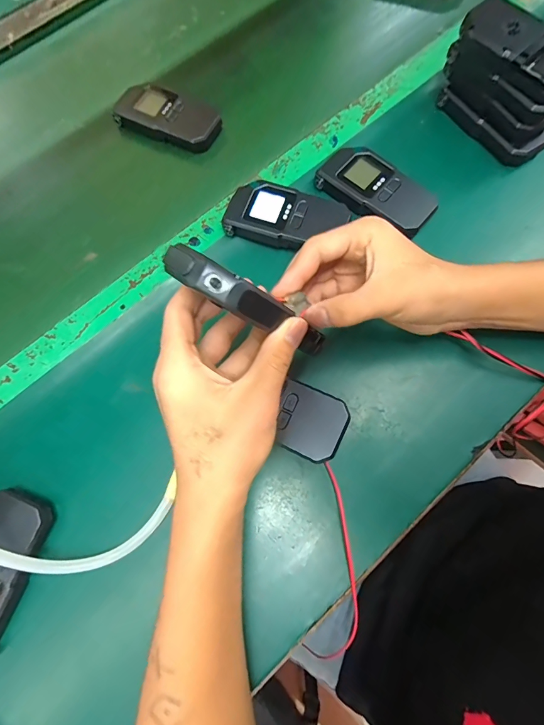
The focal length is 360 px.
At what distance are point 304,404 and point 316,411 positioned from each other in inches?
0.42

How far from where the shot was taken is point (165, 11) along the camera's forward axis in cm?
46.5

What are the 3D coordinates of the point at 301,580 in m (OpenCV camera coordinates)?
(0.024, 0.173, 0.288)

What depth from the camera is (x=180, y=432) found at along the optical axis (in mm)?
210

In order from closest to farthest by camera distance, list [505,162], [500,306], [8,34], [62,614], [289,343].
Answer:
[289,343] < [500,306] < [62,614] < [505,162] < [8,34]

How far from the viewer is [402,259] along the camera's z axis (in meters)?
0.255

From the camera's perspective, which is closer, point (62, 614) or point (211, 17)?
point (62, 614)

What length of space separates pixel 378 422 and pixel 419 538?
172mm

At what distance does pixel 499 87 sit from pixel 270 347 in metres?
0.356

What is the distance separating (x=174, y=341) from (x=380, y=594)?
0.361 meters

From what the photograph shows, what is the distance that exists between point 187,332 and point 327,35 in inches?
20.06

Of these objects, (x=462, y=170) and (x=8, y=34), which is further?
(x=8, y=34)

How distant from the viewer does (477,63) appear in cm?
34.6

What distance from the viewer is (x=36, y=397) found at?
0.333 m

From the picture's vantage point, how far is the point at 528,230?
0.367m

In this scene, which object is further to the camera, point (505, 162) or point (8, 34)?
point (8, 34)

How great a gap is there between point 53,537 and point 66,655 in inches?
4.11

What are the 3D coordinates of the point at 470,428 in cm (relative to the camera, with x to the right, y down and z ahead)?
(17.2, 5.7, 31.5)

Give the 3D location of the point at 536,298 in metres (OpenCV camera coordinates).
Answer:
(0.196, -0.048, 0.269)

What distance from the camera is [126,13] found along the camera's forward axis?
463mm

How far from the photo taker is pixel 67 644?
30.7 centimetres

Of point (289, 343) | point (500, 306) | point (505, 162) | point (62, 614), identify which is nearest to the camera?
point (289, 343)

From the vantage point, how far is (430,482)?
0.303 meters
